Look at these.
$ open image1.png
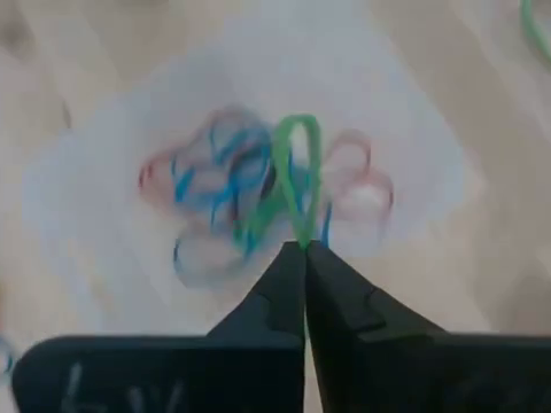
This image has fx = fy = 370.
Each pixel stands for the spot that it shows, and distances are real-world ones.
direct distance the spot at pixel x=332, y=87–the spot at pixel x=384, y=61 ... 41 mm
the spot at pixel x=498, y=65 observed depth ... 257 mm
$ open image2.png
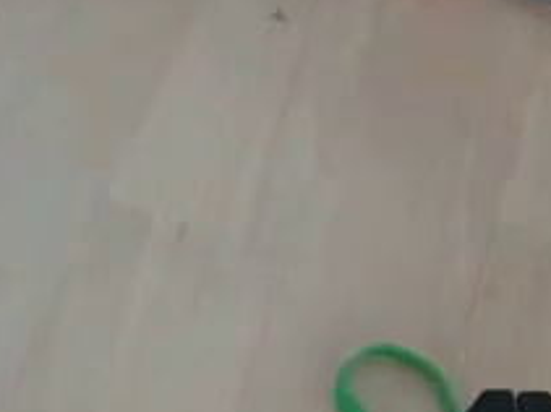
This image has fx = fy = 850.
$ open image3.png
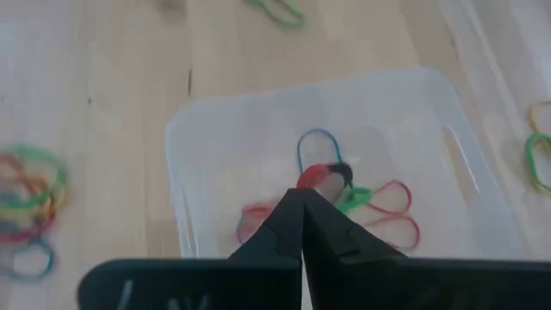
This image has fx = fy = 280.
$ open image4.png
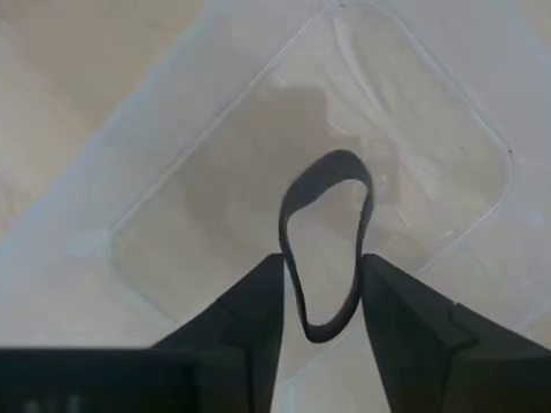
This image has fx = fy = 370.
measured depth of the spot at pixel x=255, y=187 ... 168 mm
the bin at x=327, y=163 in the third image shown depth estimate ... 243 mm
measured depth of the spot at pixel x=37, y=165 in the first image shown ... 271 mm
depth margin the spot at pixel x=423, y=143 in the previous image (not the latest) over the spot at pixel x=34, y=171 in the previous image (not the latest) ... 40 mm
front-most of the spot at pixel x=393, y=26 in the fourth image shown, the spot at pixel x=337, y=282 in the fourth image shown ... the spot at pixel x=393, y=26 in the fourth image shown
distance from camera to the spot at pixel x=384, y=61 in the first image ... 263 mm
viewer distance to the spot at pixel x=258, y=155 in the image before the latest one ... 242 mm
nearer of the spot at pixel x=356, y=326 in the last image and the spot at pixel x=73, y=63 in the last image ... the spot at pixel x=73, y=63 in the last image
